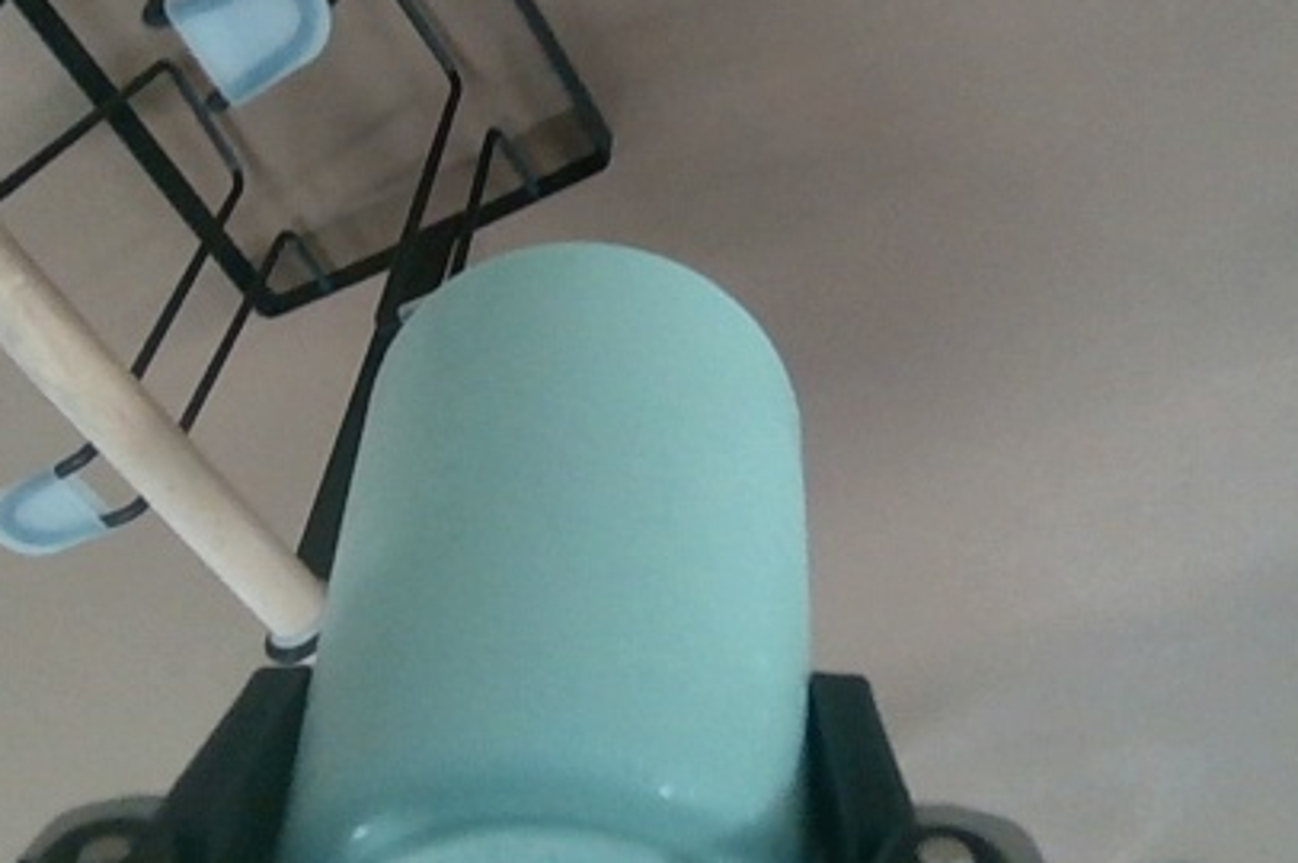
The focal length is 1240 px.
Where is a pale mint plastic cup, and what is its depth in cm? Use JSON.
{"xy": [548, 835], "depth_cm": 11.8}
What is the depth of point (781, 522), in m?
0.16
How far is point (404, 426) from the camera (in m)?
0.17
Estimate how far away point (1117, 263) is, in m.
0.41
